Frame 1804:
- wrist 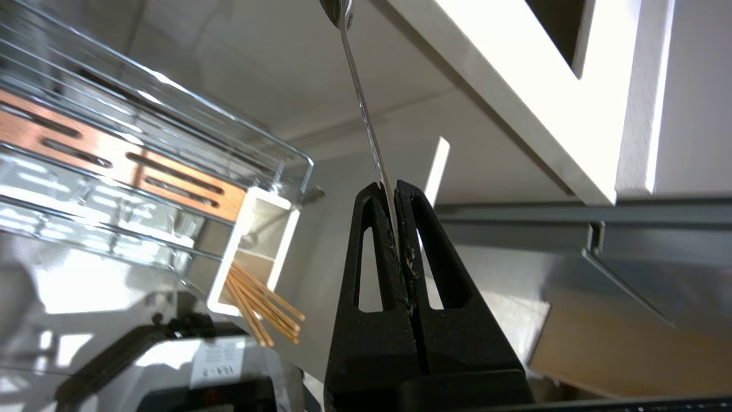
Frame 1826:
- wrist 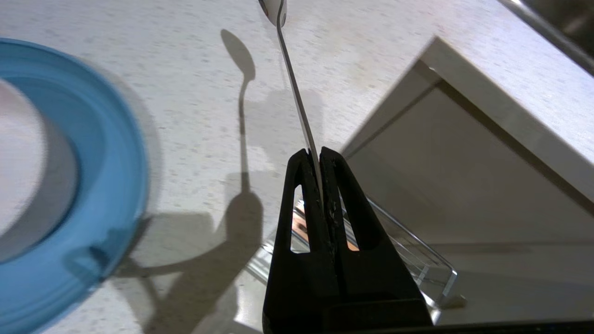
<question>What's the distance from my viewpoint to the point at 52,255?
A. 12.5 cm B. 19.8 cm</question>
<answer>B</answer>
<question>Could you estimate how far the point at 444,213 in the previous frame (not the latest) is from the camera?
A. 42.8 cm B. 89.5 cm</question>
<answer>B</answer>
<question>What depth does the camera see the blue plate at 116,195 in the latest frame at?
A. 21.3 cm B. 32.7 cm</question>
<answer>A</answer>
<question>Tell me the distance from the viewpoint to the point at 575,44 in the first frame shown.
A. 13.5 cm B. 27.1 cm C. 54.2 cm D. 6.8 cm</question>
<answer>C</answer>
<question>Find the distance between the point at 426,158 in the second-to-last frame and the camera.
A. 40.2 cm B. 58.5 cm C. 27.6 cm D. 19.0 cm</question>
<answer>A</answer>
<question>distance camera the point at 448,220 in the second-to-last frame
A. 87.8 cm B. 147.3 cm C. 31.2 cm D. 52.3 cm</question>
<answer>A</answer>
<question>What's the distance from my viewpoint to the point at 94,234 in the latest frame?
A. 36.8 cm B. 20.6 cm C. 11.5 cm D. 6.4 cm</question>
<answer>B</answer>
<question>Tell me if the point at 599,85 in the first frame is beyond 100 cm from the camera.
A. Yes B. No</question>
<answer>B</answer>
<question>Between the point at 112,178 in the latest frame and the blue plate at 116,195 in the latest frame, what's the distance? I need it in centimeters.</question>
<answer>1.3 cm</answer>
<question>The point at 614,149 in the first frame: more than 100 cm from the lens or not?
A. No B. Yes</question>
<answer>A</answer>
